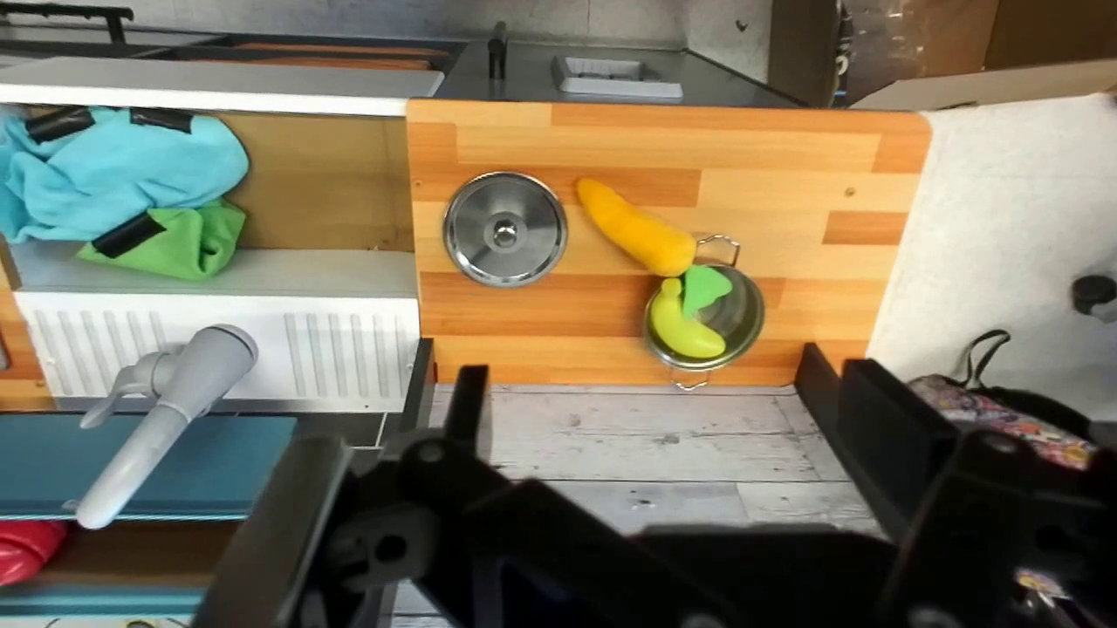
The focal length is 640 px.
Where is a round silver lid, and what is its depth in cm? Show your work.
Pixel: (524, 206)
Edge pixels: (442, 229), (566, 229)
Size in the image = 566 - 442 = 124 px
Actual size: about 9.6 cm
Distance = focal length * actual size / size in the image = 640 * 9.6 / 124 = 49.5 cm
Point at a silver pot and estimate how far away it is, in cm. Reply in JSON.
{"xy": [743, 307], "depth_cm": 51.9}
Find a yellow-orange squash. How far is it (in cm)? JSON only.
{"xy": [636, 229], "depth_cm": 46.6}
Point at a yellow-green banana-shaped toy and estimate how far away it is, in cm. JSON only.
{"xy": [685, 329], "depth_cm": 50.8}
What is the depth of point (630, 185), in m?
0.491
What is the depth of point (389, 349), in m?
0.563
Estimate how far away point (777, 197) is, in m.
0.501
